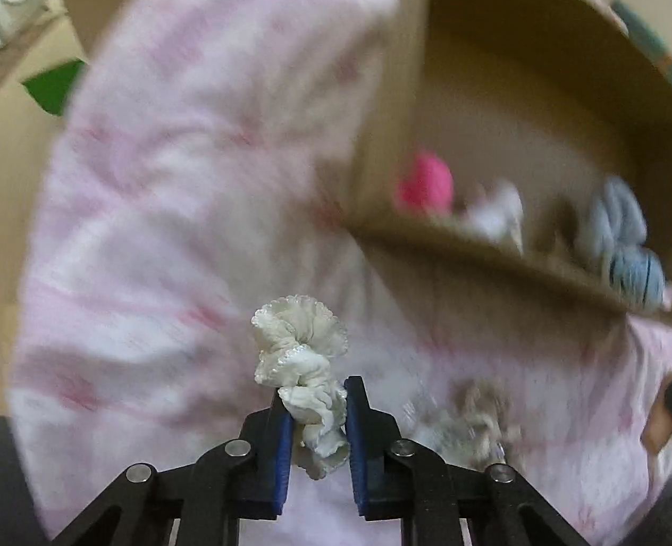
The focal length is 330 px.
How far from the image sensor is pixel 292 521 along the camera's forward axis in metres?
0.124

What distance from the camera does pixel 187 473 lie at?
66 millimetres

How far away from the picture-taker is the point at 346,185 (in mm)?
183

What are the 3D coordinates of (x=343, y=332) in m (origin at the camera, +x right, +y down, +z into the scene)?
(0.003, 0.023, 0.125)

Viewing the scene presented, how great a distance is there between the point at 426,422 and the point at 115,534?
0.149 m

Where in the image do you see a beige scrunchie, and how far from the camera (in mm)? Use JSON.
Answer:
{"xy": [480, 419], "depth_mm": 158}

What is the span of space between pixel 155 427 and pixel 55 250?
13.4 cm

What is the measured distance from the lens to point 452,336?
0.169 m

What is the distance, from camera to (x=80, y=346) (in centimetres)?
12.6

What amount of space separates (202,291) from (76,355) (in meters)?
0.078

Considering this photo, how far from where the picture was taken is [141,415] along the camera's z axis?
132 mm

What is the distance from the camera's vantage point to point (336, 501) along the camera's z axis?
0.132 m

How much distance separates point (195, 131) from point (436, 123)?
15.6 cm

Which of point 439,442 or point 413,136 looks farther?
point 413,136

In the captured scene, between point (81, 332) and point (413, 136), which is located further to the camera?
point (413, 136)

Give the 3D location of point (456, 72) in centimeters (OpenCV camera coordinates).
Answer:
(8.8, -14.6, 19.3)

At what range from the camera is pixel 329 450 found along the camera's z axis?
0.313 feet

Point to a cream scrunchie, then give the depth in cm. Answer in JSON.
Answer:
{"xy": [303, 352], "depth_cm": 10.7}

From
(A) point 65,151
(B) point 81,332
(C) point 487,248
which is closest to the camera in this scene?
(C) point 487,248

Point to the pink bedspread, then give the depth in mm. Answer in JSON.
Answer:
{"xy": [174, 257], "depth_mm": 156}
